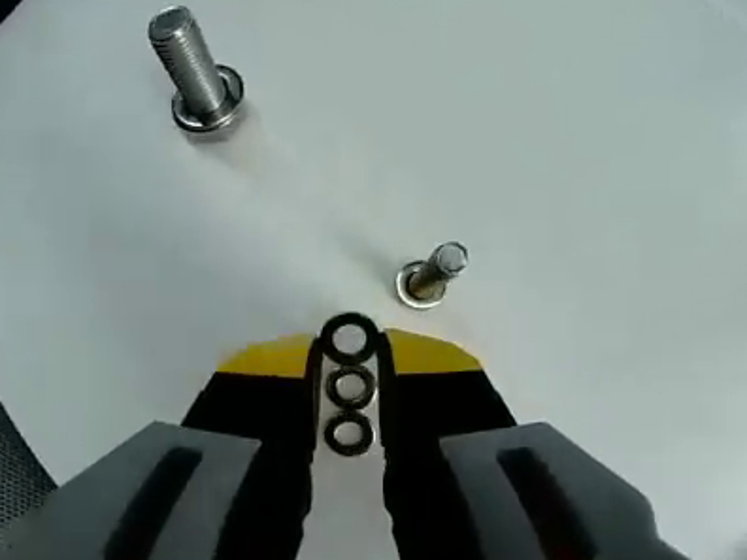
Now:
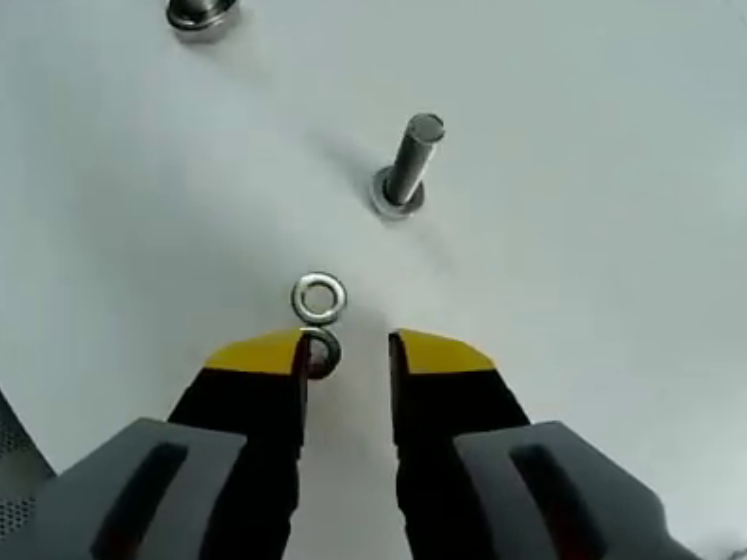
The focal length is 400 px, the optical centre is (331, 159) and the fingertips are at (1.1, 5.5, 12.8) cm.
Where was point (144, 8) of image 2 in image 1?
[146, 100]
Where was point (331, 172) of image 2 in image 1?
[353, 268]
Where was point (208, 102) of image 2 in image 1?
[222, 206]
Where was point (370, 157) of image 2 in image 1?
[389, 248]
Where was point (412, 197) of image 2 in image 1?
[434, 288]
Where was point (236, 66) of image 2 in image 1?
[247, 166]
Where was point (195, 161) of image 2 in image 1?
[217, 266]
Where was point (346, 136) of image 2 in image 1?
[365, 231]
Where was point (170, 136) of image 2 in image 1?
[190, 241]
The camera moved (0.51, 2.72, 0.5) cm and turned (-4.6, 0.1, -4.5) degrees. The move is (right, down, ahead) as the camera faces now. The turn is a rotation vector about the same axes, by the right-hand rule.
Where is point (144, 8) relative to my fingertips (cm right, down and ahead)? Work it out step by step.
Match in image 1: (146, 100)
Lens distortion: too large to triangulate
Estimated depth ~ 19.1 cm
Right of the camera ~ -10.3 cm
Down from the camera ~ -8.3 cm
From the fingertips = (right, down, depth) - fingertips = (-10.3, -8.3, 19.1) - (1.1, 5.5, 12.8) = (-11.4, -13.8, 6.3) cm
Between the fingers? no
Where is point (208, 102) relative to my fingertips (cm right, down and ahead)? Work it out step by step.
Match in image 1: (222, 206)
Lens distortion: small
Corrected for the turn = (222, 206) rotated by (4.6, -0.1, 4.5) degrees = (220, 165)
Parallax in y = 165 - 102 = 63 px
Pixels from centre = 165 - 159 = 6 px
Depth = (focal length * move down - pixels from centre * move ahead) / parallax = (400 * 2.72 - 6 * 0.5) / 63 = (1088 - 3) / 63 = 1085 / 63 = 17.2 cm
Right of the camera ~ -5.5 cm
Down from the camera ~ -2.6 cm
From the fingertips = (right, down, depth) - fingertips = (-5.5, -2.6, 17.2) - (1.1, 5.5, 12.8) = (-6.6, -8.1, 4.4) cm
Between the fingers? no
